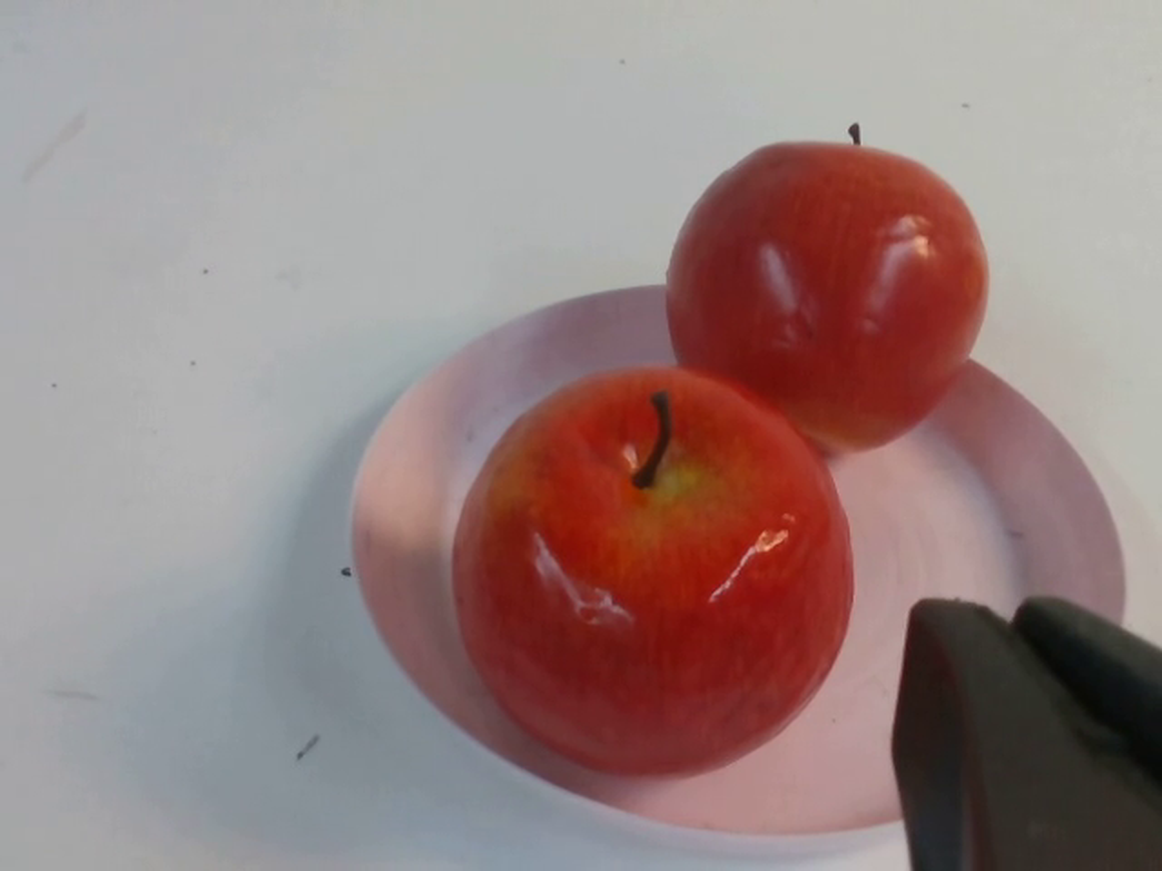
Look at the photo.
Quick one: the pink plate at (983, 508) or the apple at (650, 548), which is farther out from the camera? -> pink plate
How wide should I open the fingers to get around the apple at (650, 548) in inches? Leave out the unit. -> 3.0
